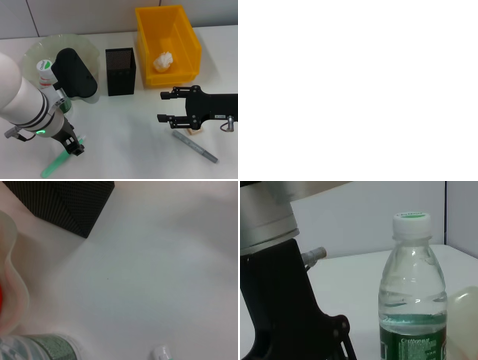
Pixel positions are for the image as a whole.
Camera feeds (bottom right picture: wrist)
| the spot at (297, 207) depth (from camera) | 86.2 centimeters |
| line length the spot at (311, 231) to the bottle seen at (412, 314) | 52.1 centimeters |
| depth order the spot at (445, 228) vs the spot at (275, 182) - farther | The spot at (445, 228) |
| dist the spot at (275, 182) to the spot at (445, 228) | 73.1 centimeters |
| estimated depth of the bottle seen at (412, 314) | 39.3 centimeters |
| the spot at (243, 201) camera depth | 29.6 centimeters |
